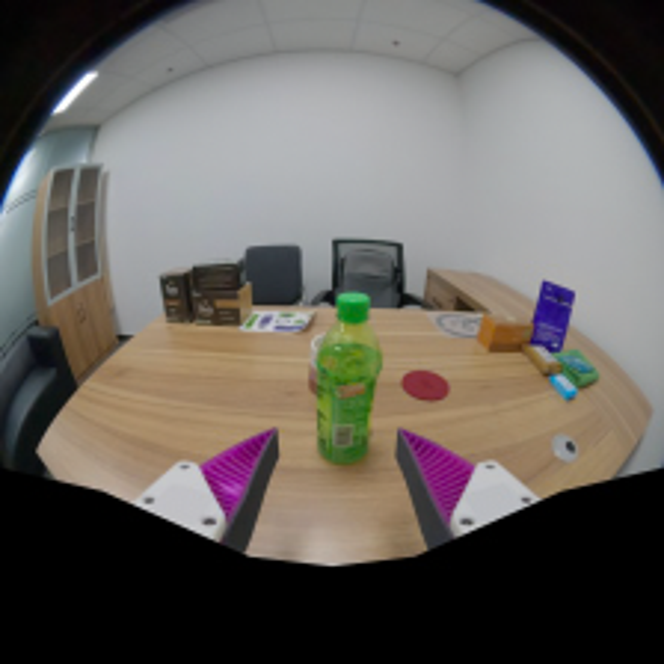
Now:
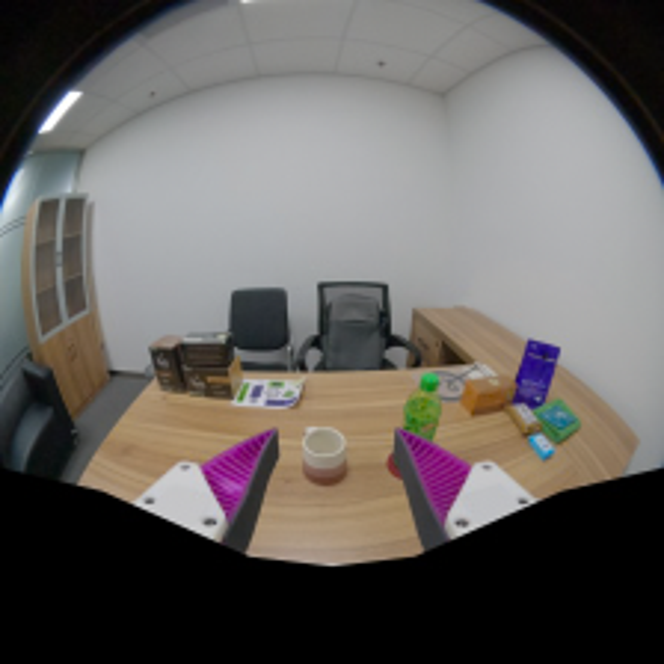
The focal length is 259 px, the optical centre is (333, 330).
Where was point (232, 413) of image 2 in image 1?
[239, 337]
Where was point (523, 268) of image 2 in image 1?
[536, 233]
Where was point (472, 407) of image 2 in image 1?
[490, 342]
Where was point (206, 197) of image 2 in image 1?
[223, 159]
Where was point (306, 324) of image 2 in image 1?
[320, 282]
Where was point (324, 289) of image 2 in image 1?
[339, 244]
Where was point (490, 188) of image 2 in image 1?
[503, 158]
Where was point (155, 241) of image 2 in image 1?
[171, 202]
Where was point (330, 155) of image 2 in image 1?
[347, 121]
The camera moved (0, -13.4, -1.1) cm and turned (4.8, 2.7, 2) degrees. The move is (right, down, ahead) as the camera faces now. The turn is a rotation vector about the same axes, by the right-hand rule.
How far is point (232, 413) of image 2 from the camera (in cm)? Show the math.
Match in image 1: (239, 337)
Lens distortion: too large to triangulate
Depth ≈ 59.1 cm
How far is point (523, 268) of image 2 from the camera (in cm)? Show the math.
Match in image 1: (536, 233)
Lens distortion: too large to triangulate
Depth ≈ 105.0 cm
